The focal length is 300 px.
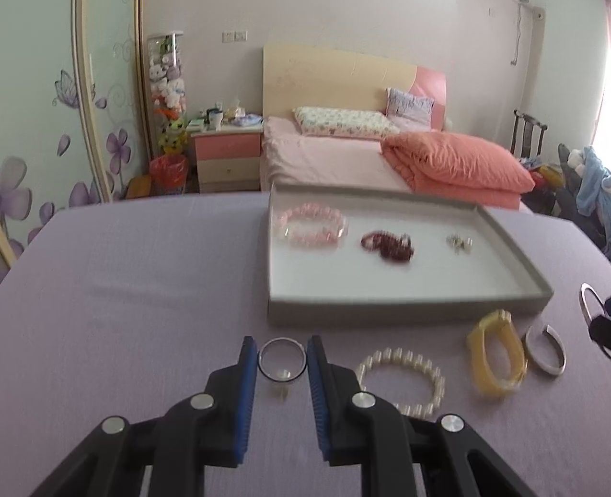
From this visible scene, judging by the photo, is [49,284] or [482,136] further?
[482,136]

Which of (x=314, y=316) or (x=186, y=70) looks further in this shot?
(x=186, y=70)

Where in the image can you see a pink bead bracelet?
(311, 225)

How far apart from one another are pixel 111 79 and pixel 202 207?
5.138ft

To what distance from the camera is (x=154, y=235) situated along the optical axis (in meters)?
0.32

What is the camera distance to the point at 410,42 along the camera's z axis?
183.2cm

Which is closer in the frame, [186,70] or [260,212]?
[260,212]

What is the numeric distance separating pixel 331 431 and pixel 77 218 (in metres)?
0.47

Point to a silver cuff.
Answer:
(545, 349)

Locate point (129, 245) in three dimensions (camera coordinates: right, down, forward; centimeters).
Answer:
(-20.8, -0.7, 30.6)

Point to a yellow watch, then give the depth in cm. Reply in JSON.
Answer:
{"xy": [497, 361], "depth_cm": 21.8}

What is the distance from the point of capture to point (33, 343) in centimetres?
17.8

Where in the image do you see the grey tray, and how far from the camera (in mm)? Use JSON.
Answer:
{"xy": [409, 304], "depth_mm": 226}

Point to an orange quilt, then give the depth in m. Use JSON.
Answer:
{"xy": [456, 165], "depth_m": 1.116}

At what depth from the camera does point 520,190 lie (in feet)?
3.87

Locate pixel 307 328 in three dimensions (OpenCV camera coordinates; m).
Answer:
(0.002, 0.065, 0.236)

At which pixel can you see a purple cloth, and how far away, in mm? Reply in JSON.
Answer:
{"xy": [116, 297], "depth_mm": 240}

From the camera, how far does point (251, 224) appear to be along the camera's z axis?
0.35 m

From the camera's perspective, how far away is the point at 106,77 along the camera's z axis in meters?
1.14

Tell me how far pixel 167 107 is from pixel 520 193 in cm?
217.7

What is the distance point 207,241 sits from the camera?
32.1 cm

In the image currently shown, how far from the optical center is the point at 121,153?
4.805ft

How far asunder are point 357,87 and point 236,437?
2313 millimetres
